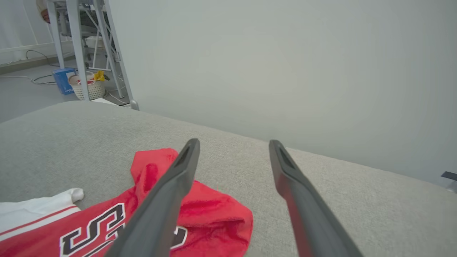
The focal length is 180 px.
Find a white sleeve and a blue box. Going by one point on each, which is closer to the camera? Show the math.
White sleeve: at (35, 210), depth ≈ 20.3 cm
Blue box: at (62, 73), depth ≈ 144.3 cm
Depths: 20.3 < 144.3
Closer: white sleeve
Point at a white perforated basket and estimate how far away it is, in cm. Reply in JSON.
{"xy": [95, 86], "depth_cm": 136.2}
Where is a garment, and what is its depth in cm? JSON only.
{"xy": [213, 230], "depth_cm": 20.4}
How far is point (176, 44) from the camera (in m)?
0.59
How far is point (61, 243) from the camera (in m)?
0.17
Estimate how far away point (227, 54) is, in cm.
53.0
